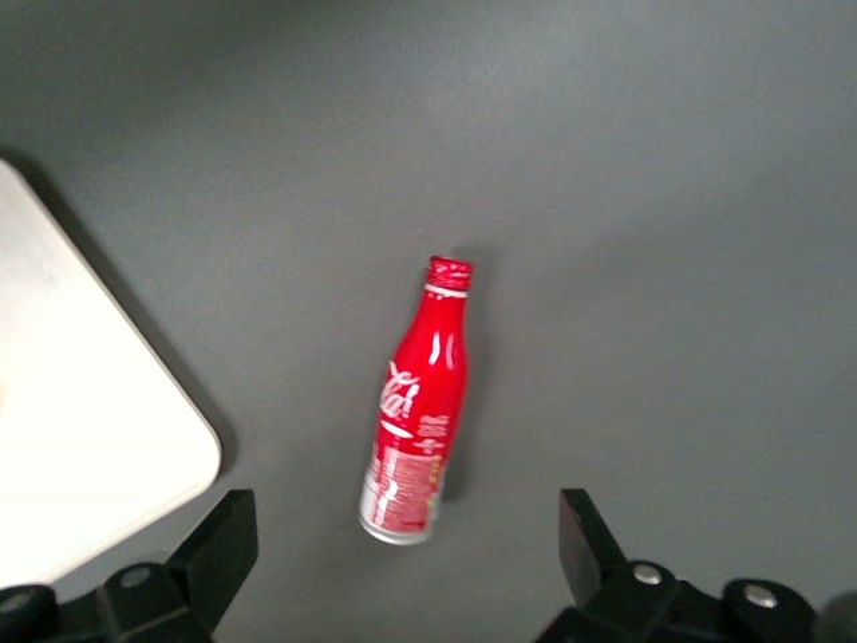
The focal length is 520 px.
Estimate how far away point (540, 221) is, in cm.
34.1
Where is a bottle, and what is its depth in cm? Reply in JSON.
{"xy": [417, 422], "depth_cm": 30.1}
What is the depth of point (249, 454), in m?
0.366
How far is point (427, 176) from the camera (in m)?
0.333
